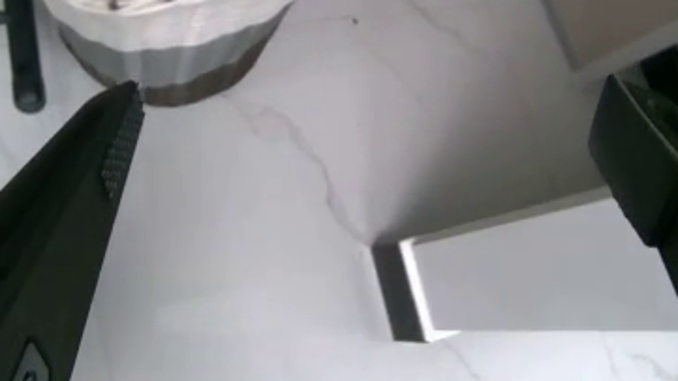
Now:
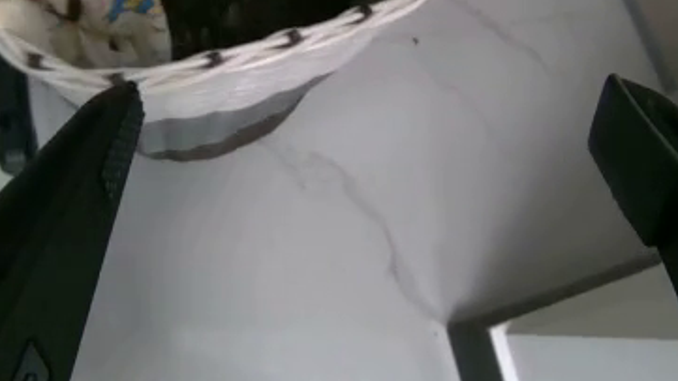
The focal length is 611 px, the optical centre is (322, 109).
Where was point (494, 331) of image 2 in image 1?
[404, 246]
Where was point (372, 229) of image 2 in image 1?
[313, 169]
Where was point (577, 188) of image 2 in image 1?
[488, 145]
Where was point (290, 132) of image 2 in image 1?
[247, 89]
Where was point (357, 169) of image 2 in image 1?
[302, 121]
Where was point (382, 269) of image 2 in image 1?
[319, 200]
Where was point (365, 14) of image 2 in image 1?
out of view
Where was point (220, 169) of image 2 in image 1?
[190, 116]
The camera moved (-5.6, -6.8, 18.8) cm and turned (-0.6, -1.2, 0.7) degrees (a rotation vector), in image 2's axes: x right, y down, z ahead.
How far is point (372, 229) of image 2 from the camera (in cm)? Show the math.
Match in image 1: (313, 169)
Lens distortion: small
Without the rotation = (313, 169) rotated by (0.6, 1.2, -0.7) degrees = (326, 163)
Parallax in y = 163 - 229 = -66 px
Pixels from centre = 163 - 109 = 54 px
Depth = (focal length * move down - pixels from centre * move ahead) / parallax = (611 * (-6.8) - 54 * 18.8) / (-66) = (-4154.8 - 1015.2) / (-66) = -5170 / (-66) = 78.3 cm
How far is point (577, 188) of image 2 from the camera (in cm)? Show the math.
Match in image 1: (488, 145)
Lens distortion: small
Without the rotation = (488, 145) rotated by (0.6, 1.2, -0.7) degrees = (502, 137)
Parallax in x = 502 - 577 = -75 px
Pixels from centre = 502 - 322 = 180 px
Depth = (focal length * move right - pixels from centre * move ahead) / parallax = (611 * (-5.6) - 180 * 18.8) / (-75) = (-3421.6 - 3384) / (-75) = -6805.6 / (-75) = 90.7 cm
